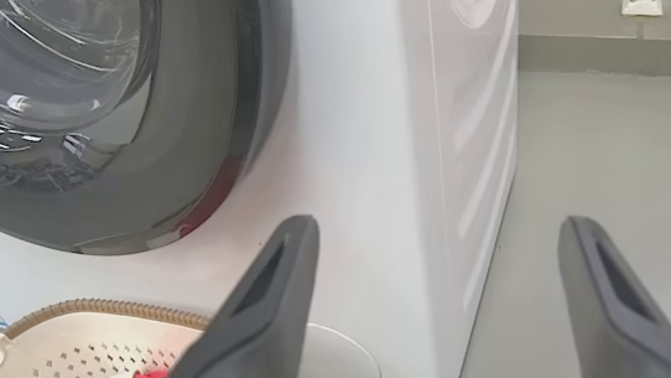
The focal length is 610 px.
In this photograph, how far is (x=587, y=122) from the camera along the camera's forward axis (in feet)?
3.40

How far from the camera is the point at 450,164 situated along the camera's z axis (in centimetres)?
50.5

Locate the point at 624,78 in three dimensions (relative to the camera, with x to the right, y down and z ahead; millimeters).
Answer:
(574, -220, 1143)

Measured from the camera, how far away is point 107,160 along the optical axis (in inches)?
19.41

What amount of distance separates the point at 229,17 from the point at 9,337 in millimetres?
426

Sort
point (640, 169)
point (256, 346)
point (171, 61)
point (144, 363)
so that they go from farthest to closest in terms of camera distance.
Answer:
point (640, 169)
point (144, 363)
point (171, 61)
point (256, 346)

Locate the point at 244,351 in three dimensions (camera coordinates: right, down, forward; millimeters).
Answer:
(-12, 22, 83)

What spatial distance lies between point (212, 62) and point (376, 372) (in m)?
0.33

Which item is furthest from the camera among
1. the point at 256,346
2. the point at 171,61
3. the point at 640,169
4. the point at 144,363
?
the point at 640,169

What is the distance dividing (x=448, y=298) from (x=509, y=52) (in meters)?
0.37

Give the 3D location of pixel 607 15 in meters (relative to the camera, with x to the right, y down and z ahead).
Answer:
(0.577, -0.371, 1.227)

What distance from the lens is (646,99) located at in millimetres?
1070

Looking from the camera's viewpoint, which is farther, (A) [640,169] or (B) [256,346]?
(A) [640,169]

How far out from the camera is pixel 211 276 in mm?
573

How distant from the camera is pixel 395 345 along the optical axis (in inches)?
21.26

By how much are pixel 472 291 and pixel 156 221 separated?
34.2 cm

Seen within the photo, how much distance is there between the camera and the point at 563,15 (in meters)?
1.25

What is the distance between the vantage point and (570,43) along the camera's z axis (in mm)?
1173

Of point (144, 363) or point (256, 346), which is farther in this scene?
point (144, 363)

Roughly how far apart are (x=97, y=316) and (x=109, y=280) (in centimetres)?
3.6

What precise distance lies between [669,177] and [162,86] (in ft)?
2.54

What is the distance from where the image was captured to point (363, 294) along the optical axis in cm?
51.2

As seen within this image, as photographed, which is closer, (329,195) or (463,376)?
(329,195)
